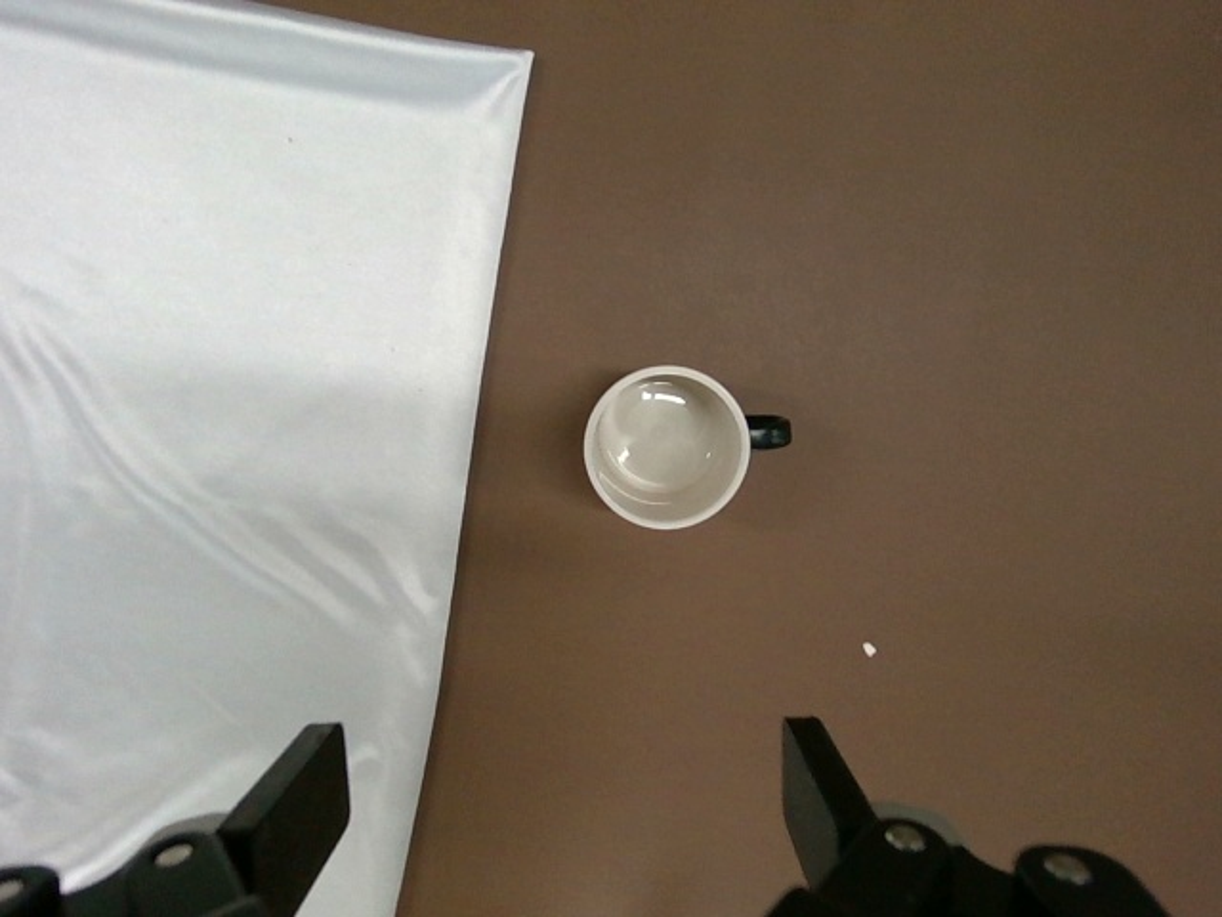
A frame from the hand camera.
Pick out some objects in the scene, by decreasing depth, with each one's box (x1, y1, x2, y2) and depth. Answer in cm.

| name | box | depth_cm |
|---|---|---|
| white mug | [584, 365, 790, 529] | 50.7 |
| white satin cloth | [0, 0, 531, 917] | 49.1 |

